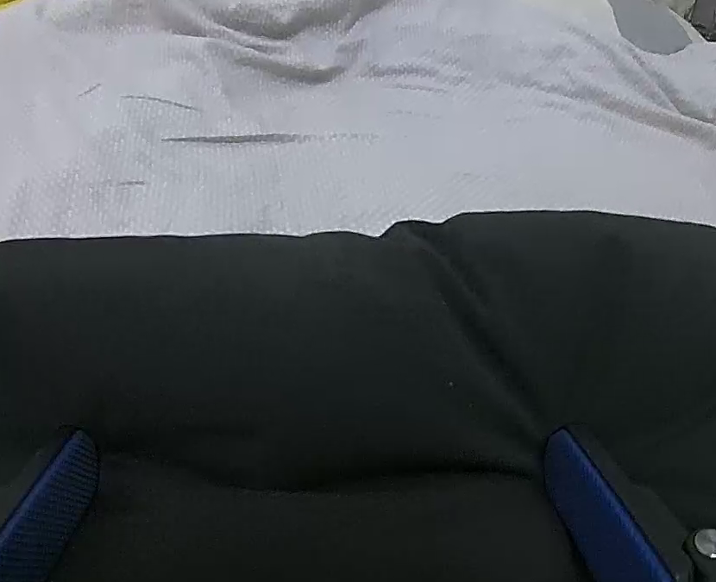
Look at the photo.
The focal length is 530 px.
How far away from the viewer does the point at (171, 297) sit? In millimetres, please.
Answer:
122 mm
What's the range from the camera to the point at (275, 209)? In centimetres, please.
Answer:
34.7 cm
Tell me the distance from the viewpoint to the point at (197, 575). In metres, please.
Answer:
0.095 m
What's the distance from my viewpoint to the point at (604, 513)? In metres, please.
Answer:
0.089 m
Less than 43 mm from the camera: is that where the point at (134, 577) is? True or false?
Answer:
false
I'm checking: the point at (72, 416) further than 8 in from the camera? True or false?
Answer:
false
